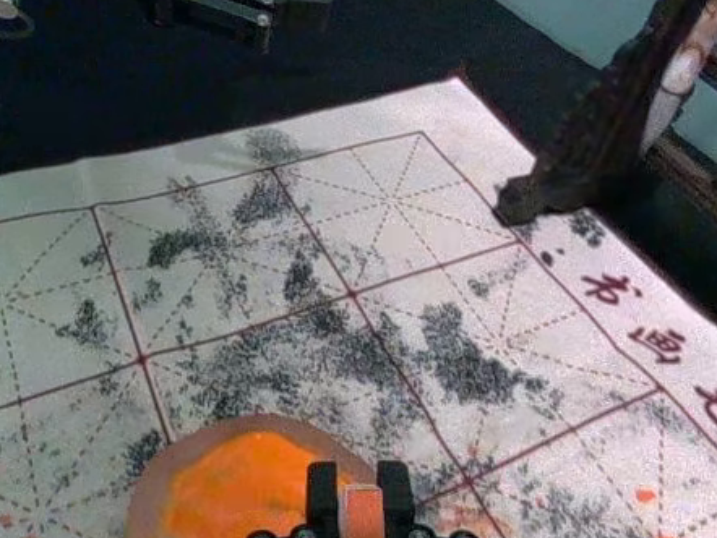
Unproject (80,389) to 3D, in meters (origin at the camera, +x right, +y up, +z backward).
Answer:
(-0.112, -0.049, -0.250)

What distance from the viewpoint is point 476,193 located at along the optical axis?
35.7 centimetres

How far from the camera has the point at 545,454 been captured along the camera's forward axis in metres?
0.252

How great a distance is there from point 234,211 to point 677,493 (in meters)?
0.234

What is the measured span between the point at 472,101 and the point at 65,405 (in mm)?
302

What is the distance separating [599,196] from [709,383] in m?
0.114

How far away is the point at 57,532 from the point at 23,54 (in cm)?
31.6

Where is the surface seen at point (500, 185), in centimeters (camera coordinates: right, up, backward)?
(7.9, 4.7, -36.3)

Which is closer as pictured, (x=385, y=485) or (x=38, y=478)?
(x=385, y=485)

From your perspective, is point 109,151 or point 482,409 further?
point 109,151

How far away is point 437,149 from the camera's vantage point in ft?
1.246

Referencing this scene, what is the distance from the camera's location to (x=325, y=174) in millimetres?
356

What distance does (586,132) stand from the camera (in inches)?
12.39

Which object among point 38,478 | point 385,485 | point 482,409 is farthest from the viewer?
point 482,409

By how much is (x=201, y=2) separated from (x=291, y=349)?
0.145 m

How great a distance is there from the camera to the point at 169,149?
0.355 m

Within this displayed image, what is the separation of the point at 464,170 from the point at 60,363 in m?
0.235

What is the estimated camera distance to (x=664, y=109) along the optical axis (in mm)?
281

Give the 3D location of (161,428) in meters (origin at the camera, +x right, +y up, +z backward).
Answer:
(-0.077, -0.062, -0.244)

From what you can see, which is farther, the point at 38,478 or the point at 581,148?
the point at 581,148

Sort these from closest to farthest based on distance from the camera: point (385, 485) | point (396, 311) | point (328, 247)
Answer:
point (385, 485)
point (396, 311)
point (328, 247)

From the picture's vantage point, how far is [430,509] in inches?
9.23

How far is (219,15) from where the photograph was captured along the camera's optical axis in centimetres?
24.8
